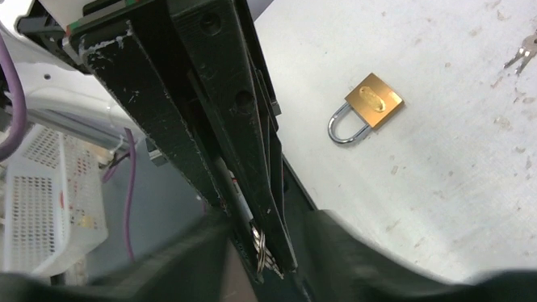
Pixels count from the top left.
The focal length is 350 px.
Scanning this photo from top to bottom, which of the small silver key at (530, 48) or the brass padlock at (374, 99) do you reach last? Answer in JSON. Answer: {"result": "the brass padlock"}
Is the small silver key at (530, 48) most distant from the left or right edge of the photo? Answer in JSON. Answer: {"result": "left"}
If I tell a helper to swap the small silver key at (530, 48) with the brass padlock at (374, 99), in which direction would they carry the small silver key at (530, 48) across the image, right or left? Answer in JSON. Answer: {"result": "left"}
